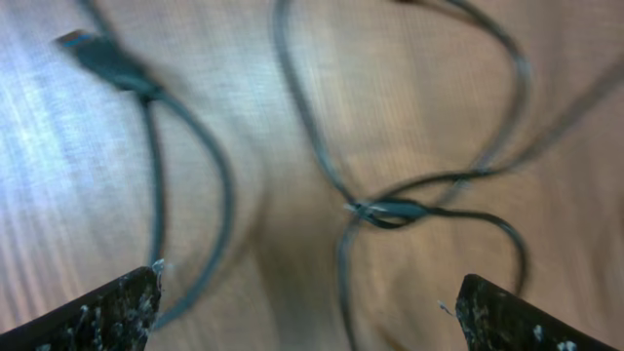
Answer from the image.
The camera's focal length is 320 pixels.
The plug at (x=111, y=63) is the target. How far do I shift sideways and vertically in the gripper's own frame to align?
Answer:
You'd move 87 mm left and 56 mm up.
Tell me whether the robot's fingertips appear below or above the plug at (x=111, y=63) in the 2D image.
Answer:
In the 2D image, the robot's fingertips are below the plug at (x=111, y=63).
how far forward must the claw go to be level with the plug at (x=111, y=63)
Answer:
73 mm ahead.
